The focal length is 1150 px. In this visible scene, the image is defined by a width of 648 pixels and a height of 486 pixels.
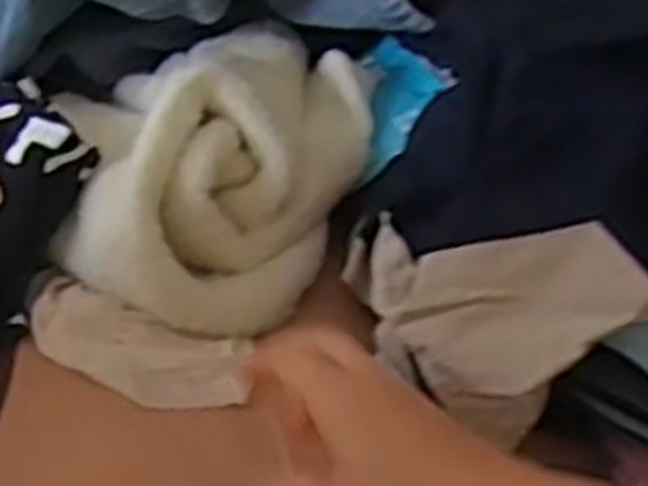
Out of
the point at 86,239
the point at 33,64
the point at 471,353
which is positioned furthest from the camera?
the point at 33,64

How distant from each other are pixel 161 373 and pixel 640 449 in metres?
0.23

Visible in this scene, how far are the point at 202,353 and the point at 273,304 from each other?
0.184 ft

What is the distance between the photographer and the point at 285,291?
0.63 m

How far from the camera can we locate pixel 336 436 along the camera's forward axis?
43.1 centimetres

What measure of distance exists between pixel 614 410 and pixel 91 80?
1.254 ft

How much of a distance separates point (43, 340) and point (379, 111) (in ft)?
0.85

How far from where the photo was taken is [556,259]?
1.721ft

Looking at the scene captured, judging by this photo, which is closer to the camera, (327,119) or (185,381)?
(185,381)

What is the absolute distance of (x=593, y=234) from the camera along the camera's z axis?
0.53 metres

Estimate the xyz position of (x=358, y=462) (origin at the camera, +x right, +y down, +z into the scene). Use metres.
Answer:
(0.012, 0.079, 0.419)

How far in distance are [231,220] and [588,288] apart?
0.19 meters

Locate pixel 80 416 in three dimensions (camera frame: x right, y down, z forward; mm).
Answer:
(-115, 82, 532)

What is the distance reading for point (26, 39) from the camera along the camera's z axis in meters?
0.67

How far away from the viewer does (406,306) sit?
1.712ft

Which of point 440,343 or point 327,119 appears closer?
point 440,343

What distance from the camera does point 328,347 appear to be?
0.49 metres

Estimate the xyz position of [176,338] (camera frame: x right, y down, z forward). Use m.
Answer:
(-0.076, 0.049, 0.587)

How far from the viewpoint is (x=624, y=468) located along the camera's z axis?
0.56m

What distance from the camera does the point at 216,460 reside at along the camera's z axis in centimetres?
52.5

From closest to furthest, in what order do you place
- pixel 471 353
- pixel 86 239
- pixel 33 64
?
pixel 471 353 → pixel 86 239 → pixel 33 64

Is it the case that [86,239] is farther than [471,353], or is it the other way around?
[86,239]

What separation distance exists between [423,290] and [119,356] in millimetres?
158
